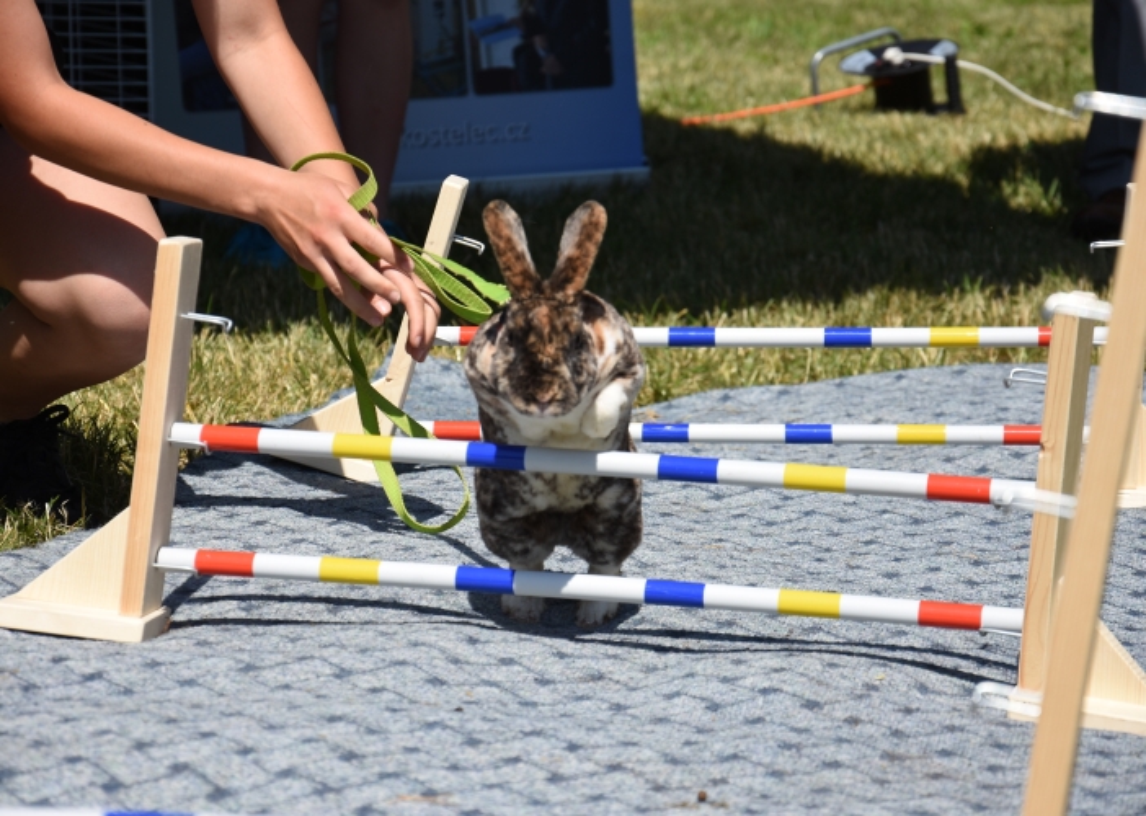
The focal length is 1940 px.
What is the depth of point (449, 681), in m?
1.53
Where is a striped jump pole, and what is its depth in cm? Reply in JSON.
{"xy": [606, 462], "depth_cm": 149.1}
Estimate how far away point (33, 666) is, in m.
1.53
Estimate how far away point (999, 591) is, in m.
1.74
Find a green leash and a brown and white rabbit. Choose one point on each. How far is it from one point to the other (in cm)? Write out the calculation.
Green leash: at (353, 356), depth ≈ 166.8 cm
Brown and white rabbit: at (554, 407), depth ≈ 146.5 cm
Offset across the image ≈ 18.0 cm
Depth offset = 166.8 - 146.5 = 20.3 cm
Total distance = sqrt(offset across the image^2 + depth offset^2) = sqrt(18.0^2 + 20.3^2) = 27.1 cm
